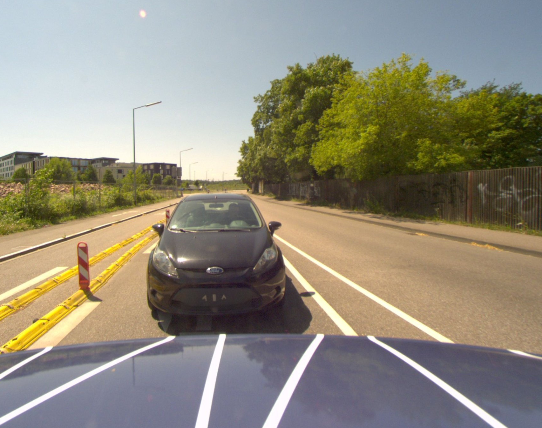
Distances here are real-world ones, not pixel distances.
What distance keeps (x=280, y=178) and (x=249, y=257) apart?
121ft

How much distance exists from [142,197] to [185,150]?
26.5m

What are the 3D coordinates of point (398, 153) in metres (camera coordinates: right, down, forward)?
(6.17, -3.07, 15.51)

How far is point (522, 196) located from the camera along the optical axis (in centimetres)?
1061

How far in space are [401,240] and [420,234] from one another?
120 centimetres

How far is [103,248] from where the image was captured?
7783 millimetres

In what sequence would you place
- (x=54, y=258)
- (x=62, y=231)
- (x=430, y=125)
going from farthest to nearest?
(x=430, y=125) → (x=62, y=231) → (x=54, y=258)

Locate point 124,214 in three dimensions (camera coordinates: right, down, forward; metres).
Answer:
(-9.26, 0.08, 16.93)

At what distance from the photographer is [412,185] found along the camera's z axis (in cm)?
1512

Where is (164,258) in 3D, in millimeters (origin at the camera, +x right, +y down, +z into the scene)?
(-1284, 525, 3316)

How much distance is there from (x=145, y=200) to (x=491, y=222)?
25.3 m

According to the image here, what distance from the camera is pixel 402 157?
15.0 meters

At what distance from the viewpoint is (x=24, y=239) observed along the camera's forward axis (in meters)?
8.58

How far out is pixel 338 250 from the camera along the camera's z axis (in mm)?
8285

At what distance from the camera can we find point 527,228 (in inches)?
414

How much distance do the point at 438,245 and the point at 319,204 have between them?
1455 cm

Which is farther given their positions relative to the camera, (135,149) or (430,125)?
(135,149)

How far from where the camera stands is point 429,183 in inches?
559

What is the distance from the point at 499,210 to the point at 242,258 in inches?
441

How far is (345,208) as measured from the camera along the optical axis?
20744mm

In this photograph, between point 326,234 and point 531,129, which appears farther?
point 531,129

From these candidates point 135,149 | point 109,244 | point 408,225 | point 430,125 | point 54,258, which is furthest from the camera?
point 135,149

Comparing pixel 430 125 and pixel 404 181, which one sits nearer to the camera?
pixel 430 125
